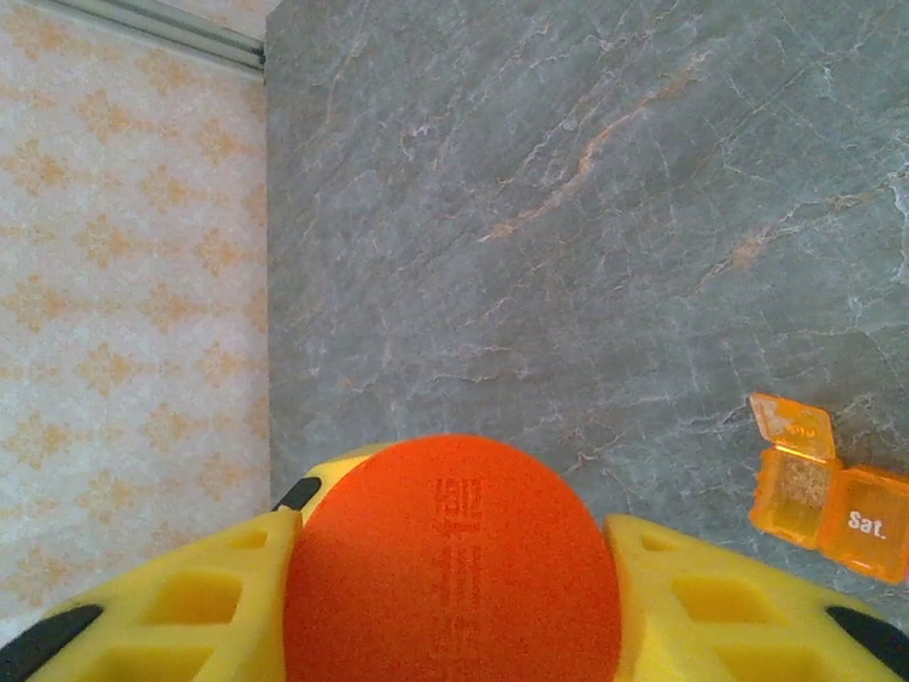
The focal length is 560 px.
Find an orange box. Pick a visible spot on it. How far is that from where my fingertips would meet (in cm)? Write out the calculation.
Where the fingertips would meet: at (462, 545), depth ≈ 9.3 cm
Orange box: at (867, 519), depth ≈ 21.9 cm
Forward = object depth − fingertip depth = 21.9 − 9.3 = 12.6 cm
Right of the fingertips ≈ 16.2 cm
Down from the fingertips ≈ 3.8 cm
Straight-line distance = √(forward² + right² + down²) = √(12.6² + 16.2² + 3.8²) = 20.9 cm
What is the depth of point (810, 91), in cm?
25.1
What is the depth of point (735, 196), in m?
0.276
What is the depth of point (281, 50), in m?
0.634
